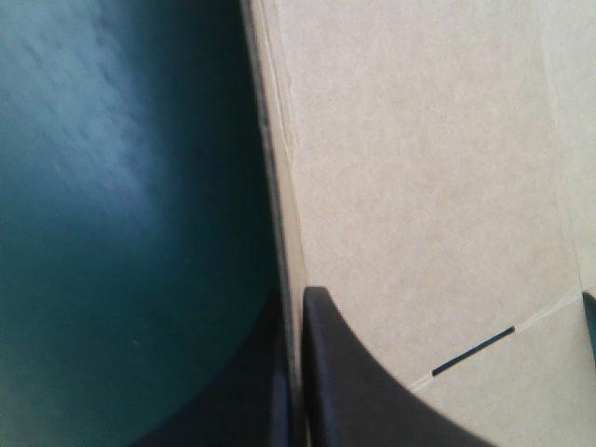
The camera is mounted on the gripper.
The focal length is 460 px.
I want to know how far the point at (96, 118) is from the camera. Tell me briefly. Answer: From the lens, the point at (96, 118) is about 18.2 centimetres away.
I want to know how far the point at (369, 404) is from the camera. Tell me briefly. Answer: From the lens, the point at (369, 404) is about 6.8 centimetres away.
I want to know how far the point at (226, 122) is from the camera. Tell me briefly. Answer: From the lens, the point at (226, 122) is about 20.0 centimetres away.
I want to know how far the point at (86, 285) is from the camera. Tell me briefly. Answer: From the lens, the point at (86, 285) is about 18.1 centimetres away.
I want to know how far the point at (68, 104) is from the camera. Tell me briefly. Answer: From the lens, the point at (68, 104) is about 17.8 centimetres away.
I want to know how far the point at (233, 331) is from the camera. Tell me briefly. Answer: From the lens, the point at (233, 331) is about 20.2 centimetres away.
